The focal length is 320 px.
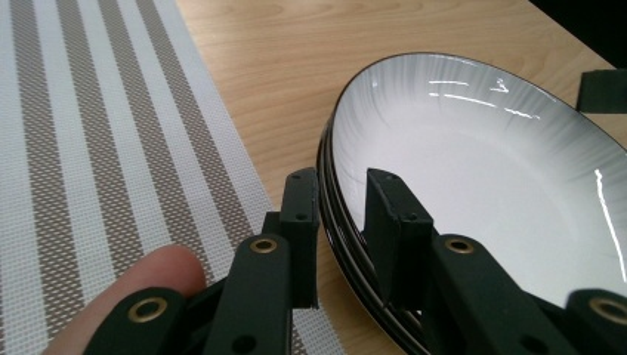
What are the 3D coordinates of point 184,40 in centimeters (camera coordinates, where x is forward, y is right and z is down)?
(21.0, -8.5, -9.0)

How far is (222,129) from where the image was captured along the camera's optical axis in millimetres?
178

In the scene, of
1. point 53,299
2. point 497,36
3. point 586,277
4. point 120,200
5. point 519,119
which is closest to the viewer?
point 53,299

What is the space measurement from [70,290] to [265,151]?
0.104 meters

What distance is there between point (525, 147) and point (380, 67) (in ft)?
0.368

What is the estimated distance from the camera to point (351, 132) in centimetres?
16.0

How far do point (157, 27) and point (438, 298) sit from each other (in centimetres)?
23.0

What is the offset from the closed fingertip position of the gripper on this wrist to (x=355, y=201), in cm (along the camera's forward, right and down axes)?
(3.1, 0.9, 0.3)

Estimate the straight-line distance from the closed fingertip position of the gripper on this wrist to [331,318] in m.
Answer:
0.058

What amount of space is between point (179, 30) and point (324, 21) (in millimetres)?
118

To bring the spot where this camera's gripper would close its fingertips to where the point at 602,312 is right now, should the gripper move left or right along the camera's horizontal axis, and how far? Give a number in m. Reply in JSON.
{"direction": "right", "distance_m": 0.039}

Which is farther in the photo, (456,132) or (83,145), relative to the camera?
(456,132)

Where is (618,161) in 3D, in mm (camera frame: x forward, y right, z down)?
(184, 176, -9)

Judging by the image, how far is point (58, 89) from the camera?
0.165 metres

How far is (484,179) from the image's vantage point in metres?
0.194

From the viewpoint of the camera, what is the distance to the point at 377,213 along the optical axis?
88 mm

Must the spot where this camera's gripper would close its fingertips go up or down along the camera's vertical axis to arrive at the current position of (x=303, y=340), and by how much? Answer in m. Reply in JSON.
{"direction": "down", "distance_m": 0.058}

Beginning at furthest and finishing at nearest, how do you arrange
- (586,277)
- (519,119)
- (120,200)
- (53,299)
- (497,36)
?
(497,36)
(519,119)
(586,277)
(120,200)
(53,299)

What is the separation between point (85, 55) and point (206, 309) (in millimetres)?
187

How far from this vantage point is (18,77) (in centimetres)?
16.2

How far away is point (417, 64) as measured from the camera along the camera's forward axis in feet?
0.609

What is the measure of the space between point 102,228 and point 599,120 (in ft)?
1.323

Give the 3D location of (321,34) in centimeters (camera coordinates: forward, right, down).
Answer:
(25.7, 0.6, -11.5)

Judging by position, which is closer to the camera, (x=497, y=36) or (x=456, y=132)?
(x=456, y=132)

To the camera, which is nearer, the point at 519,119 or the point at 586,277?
the point at 586,277

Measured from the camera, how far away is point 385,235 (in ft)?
0.267

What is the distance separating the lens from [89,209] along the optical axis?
0.445 ft
